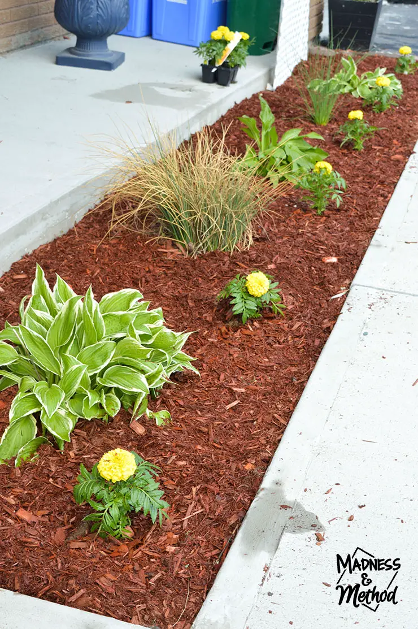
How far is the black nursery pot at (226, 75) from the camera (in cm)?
591.4
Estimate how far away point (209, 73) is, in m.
5.959
